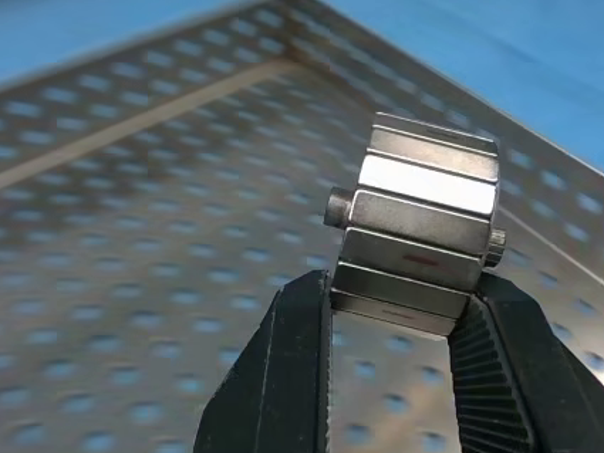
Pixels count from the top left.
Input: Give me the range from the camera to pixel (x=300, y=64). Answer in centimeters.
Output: ~29.4 centimeters.
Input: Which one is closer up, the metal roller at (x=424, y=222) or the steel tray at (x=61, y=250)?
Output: The metal roller.
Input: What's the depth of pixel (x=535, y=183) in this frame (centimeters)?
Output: ~22.1 centimeters.
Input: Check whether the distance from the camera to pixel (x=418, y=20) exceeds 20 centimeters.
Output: Yes.
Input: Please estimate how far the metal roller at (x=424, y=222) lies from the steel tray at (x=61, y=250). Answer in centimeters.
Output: ~17.7 centimeters.
